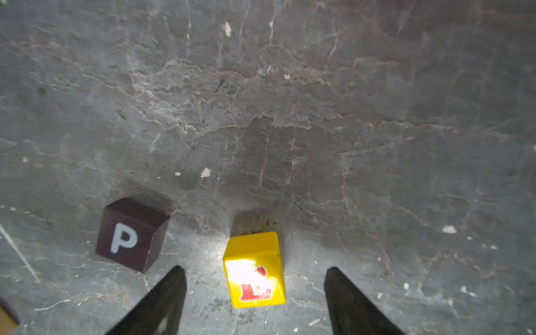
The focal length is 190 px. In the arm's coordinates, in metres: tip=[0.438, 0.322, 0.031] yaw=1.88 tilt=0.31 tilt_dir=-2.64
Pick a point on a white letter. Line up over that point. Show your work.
White letter: at (121, 228)
Going straight down, the gripper lands at: (259, 274)
Offset right in the image ~ -0.074 m
Offset up in the image ~ 0.019 m
Image right, in the arm's axes = (cos(yaw), sin(yaw)) = (cos(1.88), sin(1.88)) = (-0.304, 0.953)
Image up, in the arm's axes = (-sin(yaw), cos(yaw)) = (-0.953, -0.304)
Move = offset right * image right + offset up * image up = -0.074 * (-0.304, 0.953) + 0.019 * (-0.953, -0.304) = (0.004, -0.076) m
New position = tip + move = (0.438, 0.322) + (0.004, -0.076) = (0.442, 0.246) m
Length of the move = sqrt(0.004**2 + (-0.076)**2) = 0.076 m
Lined up to begin with (within 0.02 m)? 0.076 >= 0.02, so no
